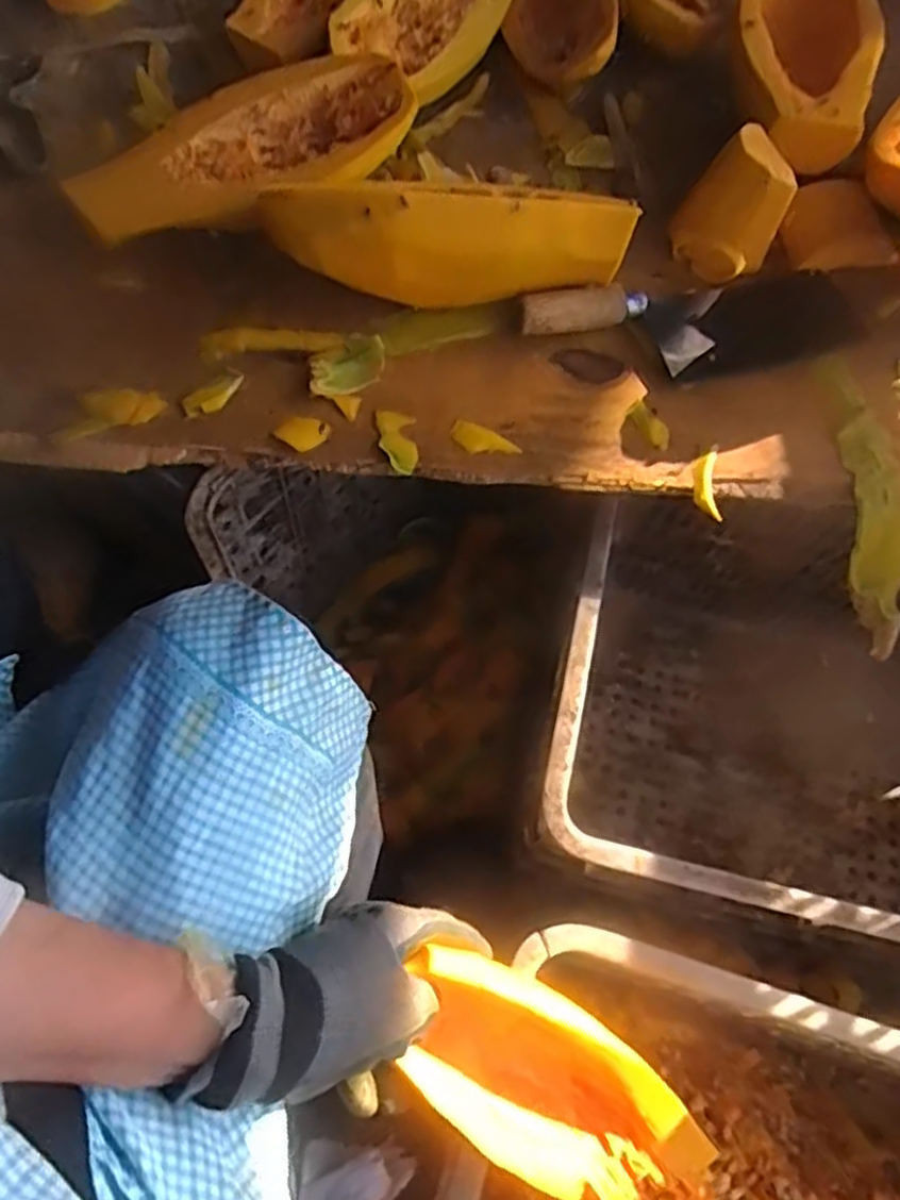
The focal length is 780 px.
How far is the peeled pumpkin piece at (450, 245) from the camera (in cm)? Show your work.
Opposite edges: (263, 228), (631, 240)
Physical span ≈ 27.1 cm
Span in pixels = sqrt((631 - 263)^2 + (240 - 228)^2) = 368 px
Depth = focal length * physical span / span in pixels = 780 * 27.1 / 368 = 57.4 cm
